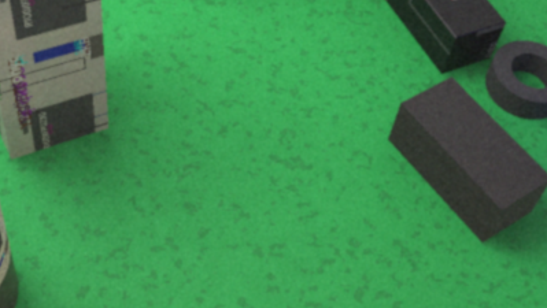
Distance of the block at pixel (468, 158) from the lens? Answer: about 55.3 centimetres
The spot at (427, 36) — depth? Answer: about 64.5 centimetres
How far are the spot at (209, 285) and the block at pixel (468, 158) from each other? Answer: about 17.4 centimetres
I want to know how far the spot at (392, 249) is from the spot at (427, 36). Answer: about 17.3 centimetres
